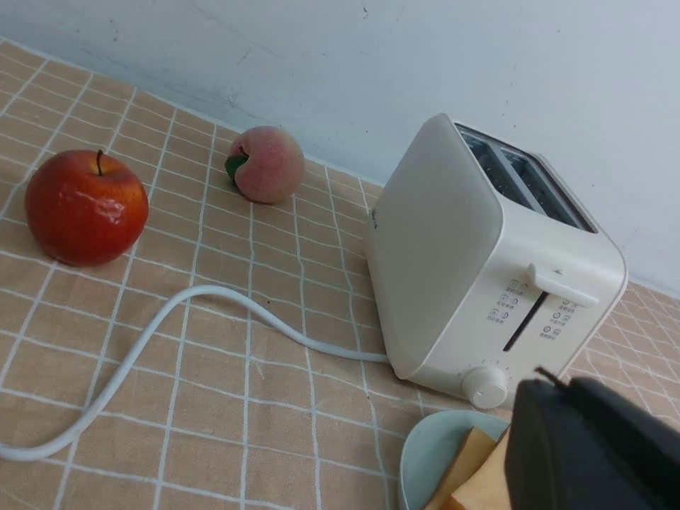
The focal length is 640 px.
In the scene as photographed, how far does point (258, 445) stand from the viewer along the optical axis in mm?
402

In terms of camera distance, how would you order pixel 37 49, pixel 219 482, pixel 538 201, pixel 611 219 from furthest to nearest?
1. pixel 611 219
2. pixel 37 49
3. pixel 538 201
4. pixel 219 482

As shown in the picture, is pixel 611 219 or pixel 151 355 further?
pixel 611 219

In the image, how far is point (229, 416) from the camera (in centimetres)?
40.9

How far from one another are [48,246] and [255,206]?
0.249m

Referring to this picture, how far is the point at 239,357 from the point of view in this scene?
455mm

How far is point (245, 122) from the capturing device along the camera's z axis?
780mm

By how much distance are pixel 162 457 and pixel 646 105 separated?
0.759 m

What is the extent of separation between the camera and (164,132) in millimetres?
662

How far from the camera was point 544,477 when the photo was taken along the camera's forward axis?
0.312ft

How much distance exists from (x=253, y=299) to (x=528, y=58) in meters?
0.487

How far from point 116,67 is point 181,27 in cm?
8.9

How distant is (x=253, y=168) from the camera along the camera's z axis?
23.48 inches

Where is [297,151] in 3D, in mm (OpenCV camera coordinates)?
(-41, -100, 617)

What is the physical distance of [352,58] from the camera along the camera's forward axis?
0.754 meters

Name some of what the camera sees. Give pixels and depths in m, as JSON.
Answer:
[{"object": "plate", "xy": [430, 449], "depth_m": 0.444}, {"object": "bread machine", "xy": [476, 283], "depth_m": 0.422}]

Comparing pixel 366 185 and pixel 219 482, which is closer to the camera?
pixel 219 482

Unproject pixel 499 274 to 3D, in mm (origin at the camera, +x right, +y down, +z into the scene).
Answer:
(103, 13, 422)
